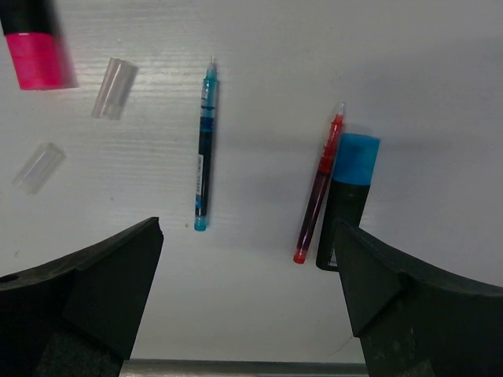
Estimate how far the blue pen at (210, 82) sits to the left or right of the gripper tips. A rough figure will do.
27 millimeters to the left

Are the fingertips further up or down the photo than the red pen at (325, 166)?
down

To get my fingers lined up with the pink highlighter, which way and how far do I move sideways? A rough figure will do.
135 millimeters to the left

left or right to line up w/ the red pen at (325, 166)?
right

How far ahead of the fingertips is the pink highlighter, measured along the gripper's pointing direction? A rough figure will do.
about 111 millimeters

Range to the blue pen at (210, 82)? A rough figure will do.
about 202 millimeters

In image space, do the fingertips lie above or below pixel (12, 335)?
above

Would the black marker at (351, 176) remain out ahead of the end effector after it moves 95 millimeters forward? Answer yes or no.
no

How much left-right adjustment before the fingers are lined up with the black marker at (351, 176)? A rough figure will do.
69 millimeters to the right

